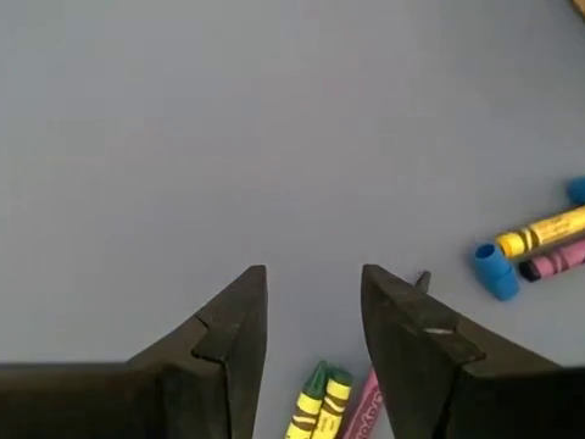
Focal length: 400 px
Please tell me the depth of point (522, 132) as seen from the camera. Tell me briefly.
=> Roughly 16.1 cm from the viewpoint.
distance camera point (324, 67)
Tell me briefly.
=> Maybe 15.7 cm.
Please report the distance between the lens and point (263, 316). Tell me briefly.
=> Maybe 9.1 cm.
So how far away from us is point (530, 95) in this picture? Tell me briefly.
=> 16.2 cm or so.
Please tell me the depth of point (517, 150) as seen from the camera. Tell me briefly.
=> It's roughly 16.1 cm from the lens.
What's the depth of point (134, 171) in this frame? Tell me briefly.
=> About 15.1 cm.
